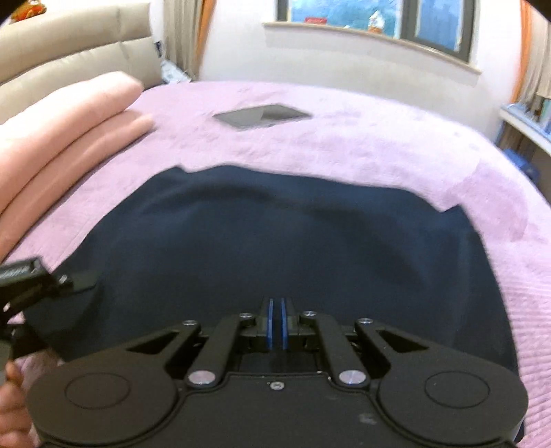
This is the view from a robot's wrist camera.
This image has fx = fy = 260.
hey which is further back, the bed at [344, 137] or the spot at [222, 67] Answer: The spot at [222, 67].
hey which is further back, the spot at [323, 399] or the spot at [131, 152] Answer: The spot at [131, 152].
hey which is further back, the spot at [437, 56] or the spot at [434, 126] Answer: The spot at [437, 56].
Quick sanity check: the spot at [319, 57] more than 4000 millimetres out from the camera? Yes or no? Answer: No.
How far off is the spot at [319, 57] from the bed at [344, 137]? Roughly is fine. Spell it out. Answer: One thousand three hundred eighty-two millimetres.
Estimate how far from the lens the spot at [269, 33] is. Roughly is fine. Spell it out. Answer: One thousand four hundred one millimetres.
